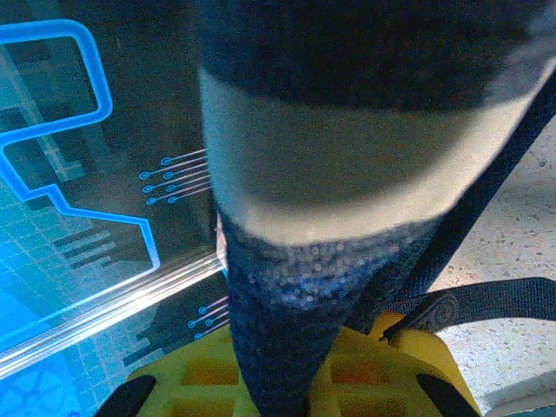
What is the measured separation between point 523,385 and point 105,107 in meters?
0.511

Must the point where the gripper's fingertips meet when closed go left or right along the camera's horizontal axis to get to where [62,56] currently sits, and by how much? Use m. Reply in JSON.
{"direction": "left", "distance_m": 0.235}

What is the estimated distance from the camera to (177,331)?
84.0cm

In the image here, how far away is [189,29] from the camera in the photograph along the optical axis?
412 mm

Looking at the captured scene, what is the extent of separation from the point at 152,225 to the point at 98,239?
0.100 metres

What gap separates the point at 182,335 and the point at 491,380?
725 millimetres

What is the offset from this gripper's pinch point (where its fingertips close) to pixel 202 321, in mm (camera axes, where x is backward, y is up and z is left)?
(-769, -245, 196)

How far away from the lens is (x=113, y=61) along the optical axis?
394 millimetres

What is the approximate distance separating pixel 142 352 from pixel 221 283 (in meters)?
0.252

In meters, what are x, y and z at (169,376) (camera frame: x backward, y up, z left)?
(-0.064, -0.031, 0.021)

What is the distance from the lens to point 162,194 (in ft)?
2.051

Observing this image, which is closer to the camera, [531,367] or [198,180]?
[531,367]

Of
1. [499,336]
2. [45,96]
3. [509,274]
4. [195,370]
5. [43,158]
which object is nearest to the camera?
[195,370]

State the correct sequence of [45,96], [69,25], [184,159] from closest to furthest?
[69,25] → [45,96] → [184,159]

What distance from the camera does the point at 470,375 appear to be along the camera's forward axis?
278mm

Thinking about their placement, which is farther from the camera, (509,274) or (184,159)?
(184,159)

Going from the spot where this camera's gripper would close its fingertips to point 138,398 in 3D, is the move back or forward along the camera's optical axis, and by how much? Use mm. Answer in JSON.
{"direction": "back", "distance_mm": 36}

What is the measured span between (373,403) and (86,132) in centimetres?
49.3

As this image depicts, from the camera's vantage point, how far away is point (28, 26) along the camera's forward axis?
0.327 m

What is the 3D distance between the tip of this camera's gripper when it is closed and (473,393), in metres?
0.276

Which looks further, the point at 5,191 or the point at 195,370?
the point at 5,191

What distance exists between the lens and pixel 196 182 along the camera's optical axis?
65.3cm

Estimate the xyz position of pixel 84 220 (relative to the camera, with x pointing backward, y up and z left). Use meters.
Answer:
(-0.568, -0.014, 0.327)

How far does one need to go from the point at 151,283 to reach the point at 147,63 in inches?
23.40

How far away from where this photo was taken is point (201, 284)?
0.914 metres

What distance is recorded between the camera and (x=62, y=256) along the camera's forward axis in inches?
23.85

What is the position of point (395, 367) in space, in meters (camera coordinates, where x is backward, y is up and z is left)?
(-0.066, -0.030, -0.023)
